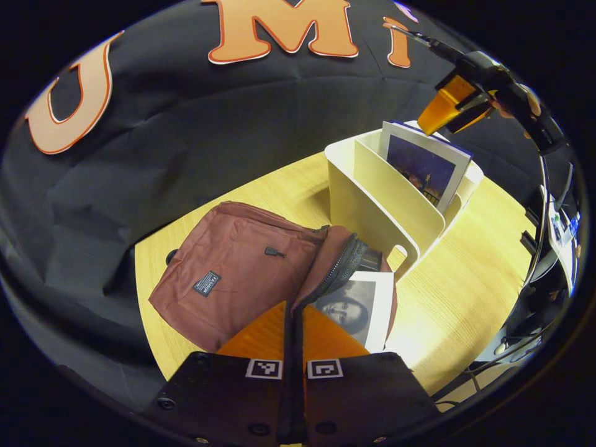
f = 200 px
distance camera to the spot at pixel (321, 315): 4.7 inches
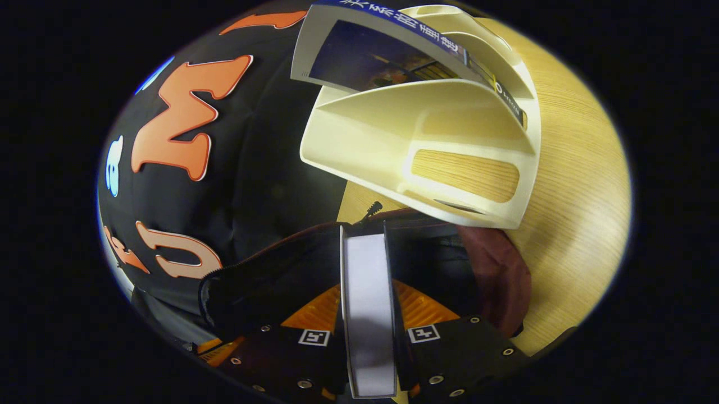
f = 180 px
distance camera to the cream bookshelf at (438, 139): 8.6 inches
